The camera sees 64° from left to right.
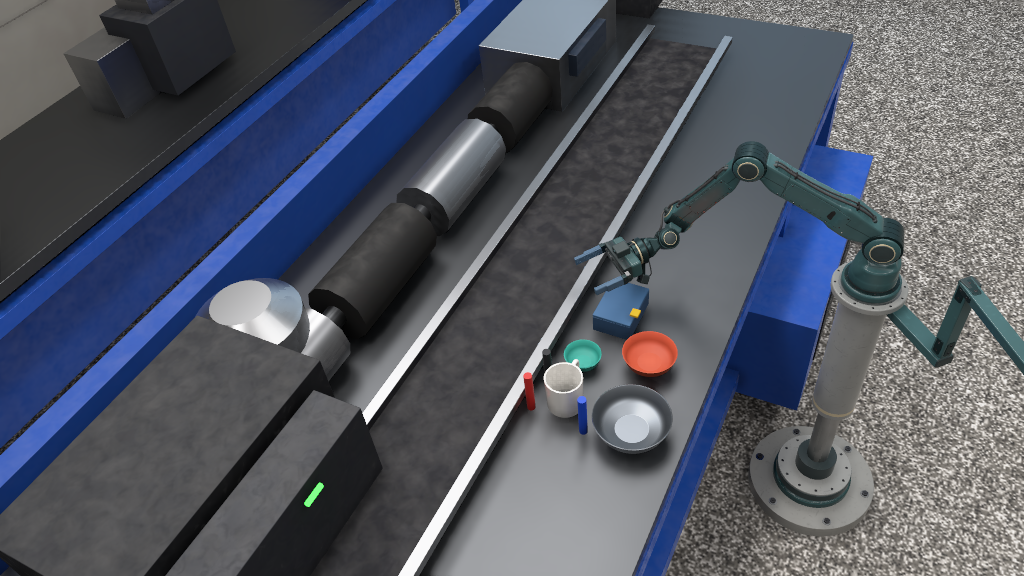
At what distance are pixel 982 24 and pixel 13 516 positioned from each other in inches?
196.38

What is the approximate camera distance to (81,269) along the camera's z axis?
9.166ft

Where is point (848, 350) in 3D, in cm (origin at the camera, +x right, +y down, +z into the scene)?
(87.0, 16.2, 212.4)

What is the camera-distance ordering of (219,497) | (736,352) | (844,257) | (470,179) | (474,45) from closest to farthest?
(219,497) → (470,179) → (736,352) → (844,257) → (474,45)

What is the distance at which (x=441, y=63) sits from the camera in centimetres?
283.7

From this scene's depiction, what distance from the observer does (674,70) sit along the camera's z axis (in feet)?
9.397

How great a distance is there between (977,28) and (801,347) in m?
3.070

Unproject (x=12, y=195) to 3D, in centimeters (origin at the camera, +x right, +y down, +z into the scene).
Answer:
(-175.3, -32.5, 288.2)

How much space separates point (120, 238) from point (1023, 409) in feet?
10.669

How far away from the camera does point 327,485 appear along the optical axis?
5.350 feet

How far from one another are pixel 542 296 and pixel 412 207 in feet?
1.453

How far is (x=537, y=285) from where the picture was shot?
2185 mm

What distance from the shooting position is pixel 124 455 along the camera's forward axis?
1.613 meters

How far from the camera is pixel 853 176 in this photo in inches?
113.32

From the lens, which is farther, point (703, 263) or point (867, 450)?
point (867, 450)

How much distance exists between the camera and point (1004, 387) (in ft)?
9.381

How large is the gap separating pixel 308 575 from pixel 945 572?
73.87 inches

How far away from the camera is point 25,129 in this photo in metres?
3.187

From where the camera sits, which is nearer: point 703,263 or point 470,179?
point 703,263

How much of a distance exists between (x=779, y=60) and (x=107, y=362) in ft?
7.718

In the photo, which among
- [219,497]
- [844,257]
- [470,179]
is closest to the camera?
[219,497]

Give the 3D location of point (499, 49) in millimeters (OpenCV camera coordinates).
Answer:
(-42, -799, 2751)

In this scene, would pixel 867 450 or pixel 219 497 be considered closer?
pixel 219 497
